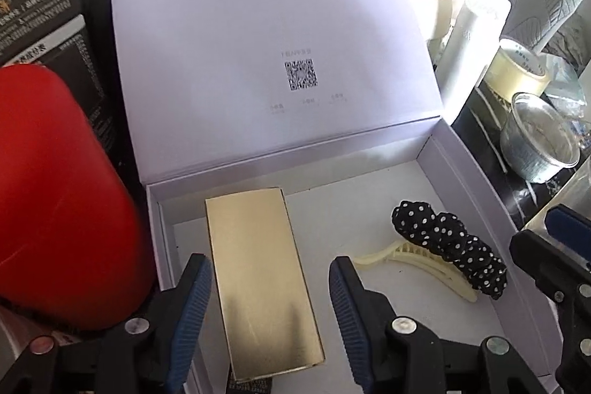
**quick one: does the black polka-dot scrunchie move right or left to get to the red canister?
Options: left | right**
left

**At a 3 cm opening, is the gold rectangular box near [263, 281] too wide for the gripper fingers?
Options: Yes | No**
Yes

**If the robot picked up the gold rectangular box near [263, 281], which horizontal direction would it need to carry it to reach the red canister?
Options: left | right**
left

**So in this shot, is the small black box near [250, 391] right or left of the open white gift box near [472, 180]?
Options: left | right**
left

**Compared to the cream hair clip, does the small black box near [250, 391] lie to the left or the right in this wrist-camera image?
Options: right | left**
left

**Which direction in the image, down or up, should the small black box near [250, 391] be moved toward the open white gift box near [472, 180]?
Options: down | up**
up

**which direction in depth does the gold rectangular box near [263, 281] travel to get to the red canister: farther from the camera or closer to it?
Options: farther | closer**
closer

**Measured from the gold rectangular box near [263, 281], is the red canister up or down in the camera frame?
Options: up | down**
up

